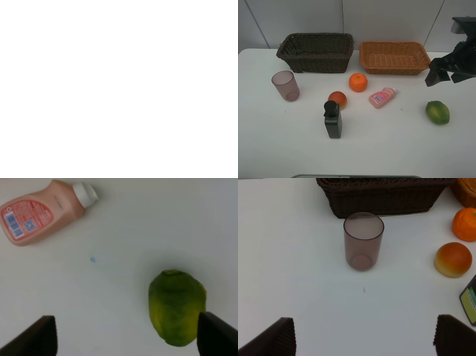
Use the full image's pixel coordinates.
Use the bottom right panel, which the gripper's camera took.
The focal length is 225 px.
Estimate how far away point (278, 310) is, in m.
0.38
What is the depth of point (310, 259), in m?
0.45
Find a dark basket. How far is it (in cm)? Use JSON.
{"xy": [383, 196], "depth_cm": 47.8}
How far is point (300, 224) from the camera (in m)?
0.51
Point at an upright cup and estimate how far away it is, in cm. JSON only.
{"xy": [363, 240], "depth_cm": 35.2}
